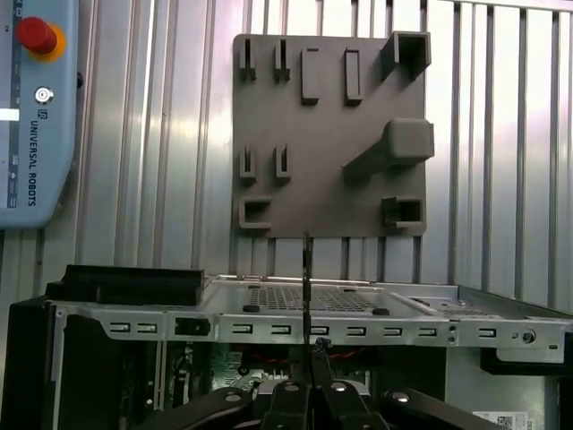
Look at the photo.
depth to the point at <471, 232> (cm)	39
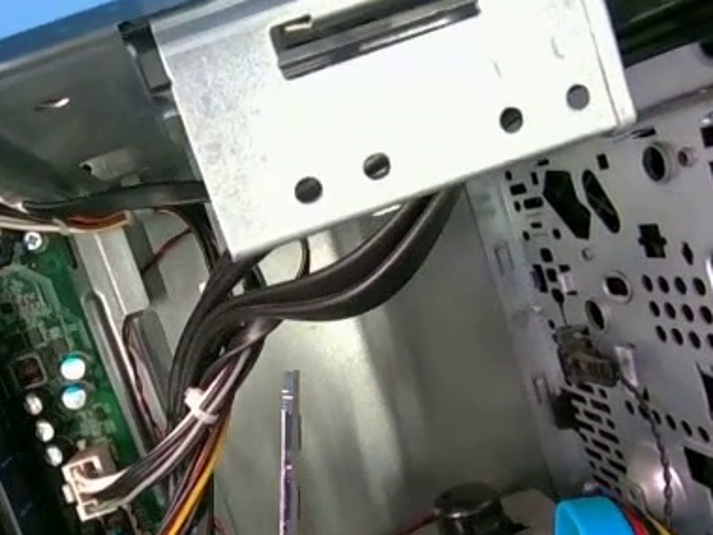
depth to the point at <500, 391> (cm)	28
